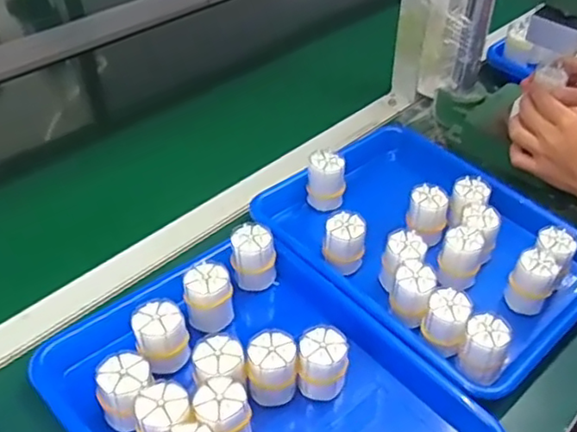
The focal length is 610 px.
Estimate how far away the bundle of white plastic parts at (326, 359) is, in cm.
50.6
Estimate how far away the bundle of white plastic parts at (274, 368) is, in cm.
50.5
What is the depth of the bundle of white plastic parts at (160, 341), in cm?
51.1
